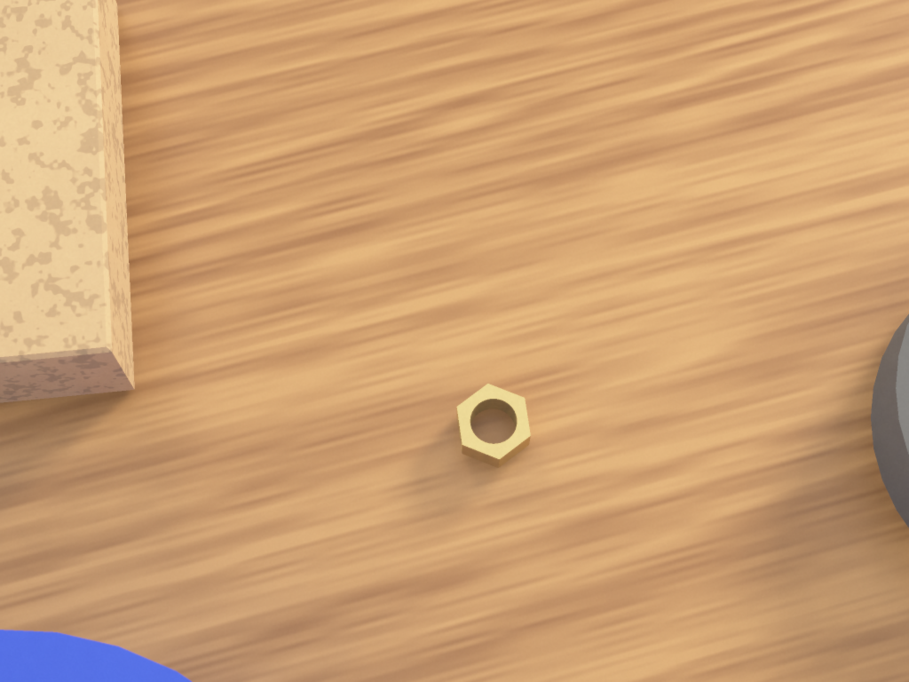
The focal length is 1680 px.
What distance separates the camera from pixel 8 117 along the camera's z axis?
1.027 ft

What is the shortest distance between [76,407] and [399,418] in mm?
62

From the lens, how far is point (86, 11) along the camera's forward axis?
320 millimetres

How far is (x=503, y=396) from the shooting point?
1.031ft

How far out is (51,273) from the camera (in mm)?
303

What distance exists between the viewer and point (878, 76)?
34.3 centimetres

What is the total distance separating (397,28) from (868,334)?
11.4 cm

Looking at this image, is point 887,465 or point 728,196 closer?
point 887,465

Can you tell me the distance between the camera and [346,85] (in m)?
0.342

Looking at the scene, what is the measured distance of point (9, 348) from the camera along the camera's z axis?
0.298 meters

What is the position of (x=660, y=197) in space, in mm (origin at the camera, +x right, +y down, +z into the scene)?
(41, -29, 335)

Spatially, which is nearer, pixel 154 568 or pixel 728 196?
pixel 154 568

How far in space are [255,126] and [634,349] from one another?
89 millimetres

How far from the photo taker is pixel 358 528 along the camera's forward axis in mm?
313

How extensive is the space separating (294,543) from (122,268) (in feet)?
0.203

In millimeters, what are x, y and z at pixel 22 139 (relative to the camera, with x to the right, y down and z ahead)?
(-80, -37, 312)

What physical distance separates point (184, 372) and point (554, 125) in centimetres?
8.9

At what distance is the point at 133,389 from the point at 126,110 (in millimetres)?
60

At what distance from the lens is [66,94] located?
1.032ft

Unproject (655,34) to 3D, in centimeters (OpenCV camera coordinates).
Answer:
(4.1, -6.3, 34.6)
